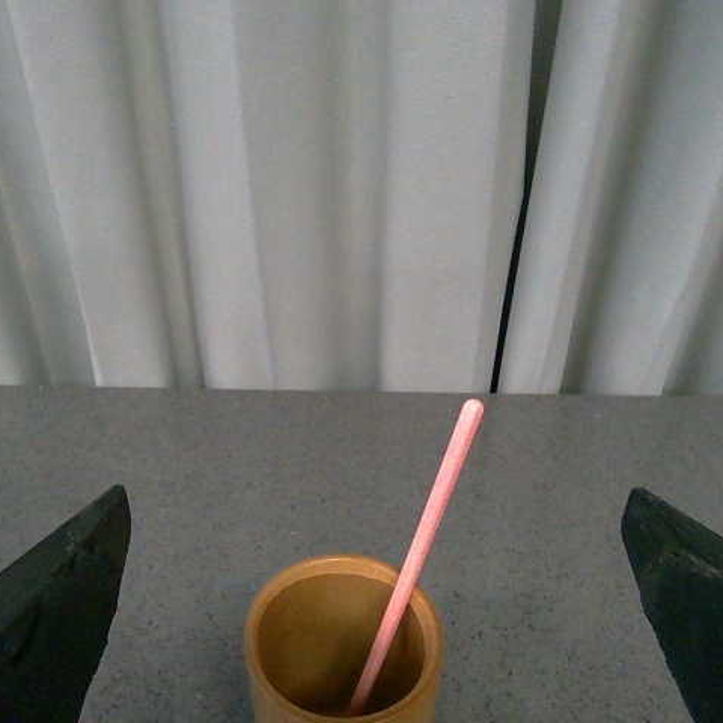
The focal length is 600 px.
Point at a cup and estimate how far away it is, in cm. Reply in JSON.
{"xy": [317, 616], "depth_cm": 29.3}
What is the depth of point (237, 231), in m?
0.571
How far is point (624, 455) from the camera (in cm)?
55.9
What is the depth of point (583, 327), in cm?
64.7
